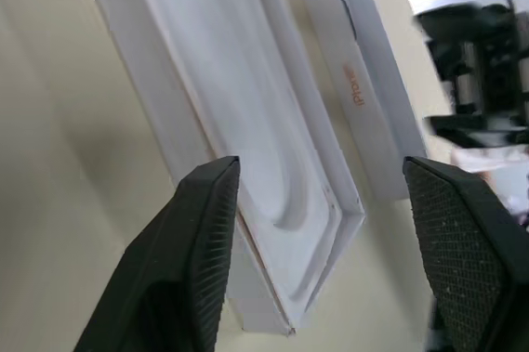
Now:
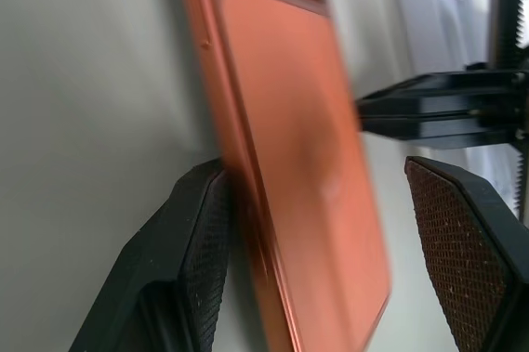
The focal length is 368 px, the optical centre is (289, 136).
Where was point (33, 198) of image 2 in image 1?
out of view
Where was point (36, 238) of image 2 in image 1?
out of view
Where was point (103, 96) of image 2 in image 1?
out of view
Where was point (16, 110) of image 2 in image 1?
out of view
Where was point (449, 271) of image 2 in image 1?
on the gripper
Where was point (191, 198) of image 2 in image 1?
on the gripper
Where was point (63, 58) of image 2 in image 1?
out of view
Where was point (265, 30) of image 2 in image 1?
out of view
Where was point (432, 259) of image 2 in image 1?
on the gripper
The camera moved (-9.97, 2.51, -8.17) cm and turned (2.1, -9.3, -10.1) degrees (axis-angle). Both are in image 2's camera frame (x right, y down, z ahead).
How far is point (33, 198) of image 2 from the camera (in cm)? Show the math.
Same point in image 1: out of view, so can't triangulate
Depth by eye ≈ 6.6 cm
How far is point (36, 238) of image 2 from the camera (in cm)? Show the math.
Same point in image 1: out of view, so can't triangulate
Depth by eye ≈ 6.5 cm
